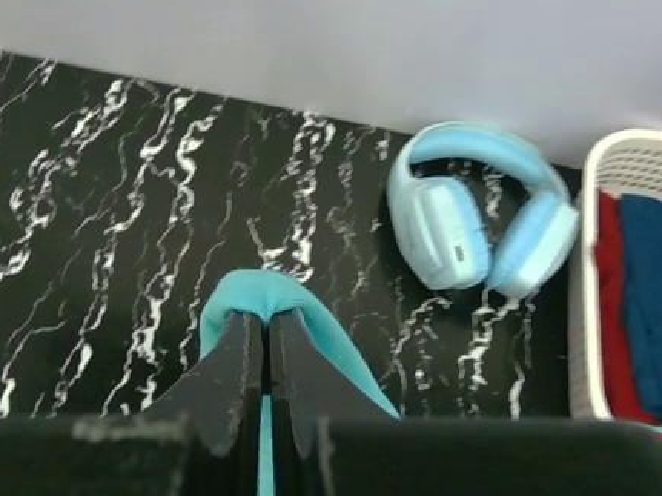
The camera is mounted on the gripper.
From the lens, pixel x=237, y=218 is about 63.3 cm away.
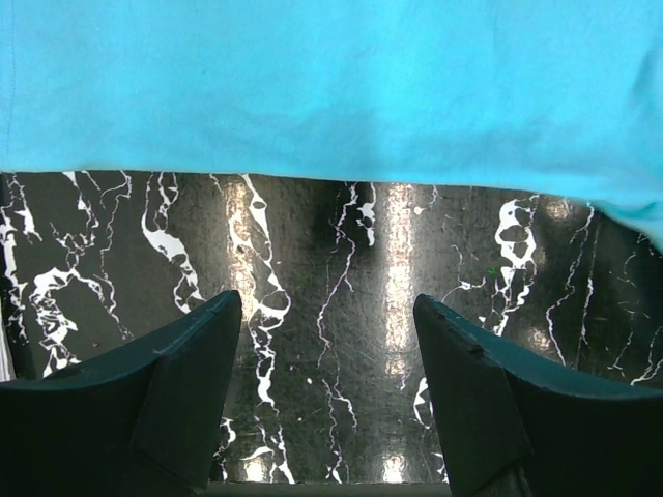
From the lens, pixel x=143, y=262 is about 25.4 cm away.
